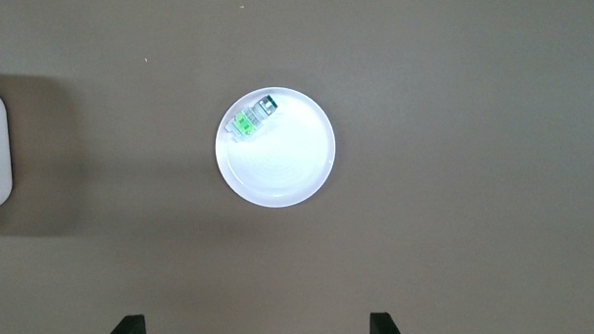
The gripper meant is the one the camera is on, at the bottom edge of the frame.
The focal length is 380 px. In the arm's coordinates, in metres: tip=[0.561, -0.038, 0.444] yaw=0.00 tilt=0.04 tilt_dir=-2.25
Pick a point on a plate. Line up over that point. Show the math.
Plate: pixel (275, 168)
Going straight down, the gripper lands at: (280, 180)
Offset right in the image ≈ -0.006 m
Offset up in the image ≈ 0.018 m
Image right, in the arm's axes = (cos(yaw), sin(yaw)) = (cos(0.00), sin(0.00)) = (1.000, 0.000)
Image up, in the arm's axes = (-sin(yaw), cos(yaw)) = (0.000, 1.000)
Move = offset right × image right + offset up × image up = -0.006 × (1.000, 0.000) + 0.018 × (0.000, 1.000) = (-0.006, 0.018) m
Goal = tip + move = (0.561, -0.038) + (-0.006, 0.018) = (0.555, -0.020) m
Length of the move = √((-0.006)² + 0.018²) = 0.019 m
Lined up already (within 0.02 m)? 0.019 < 0.02, so yes
